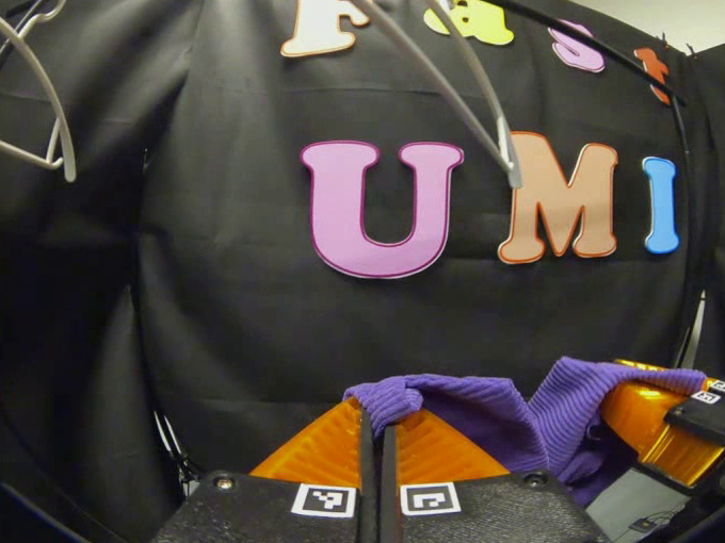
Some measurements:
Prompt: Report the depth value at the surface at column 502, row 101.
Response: 23.0 inches

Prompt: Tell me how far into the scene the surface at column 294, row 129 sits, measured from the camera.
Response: 23.1 inches

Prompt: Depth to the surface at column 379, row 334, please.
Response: 24.4 inches

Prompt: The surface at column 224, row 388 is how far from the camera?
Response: 22.8 inches

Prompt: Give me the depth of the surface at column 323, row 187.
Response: 23.6 inches

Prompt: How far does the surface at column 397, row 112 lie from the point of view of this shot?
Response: 23.3 inches

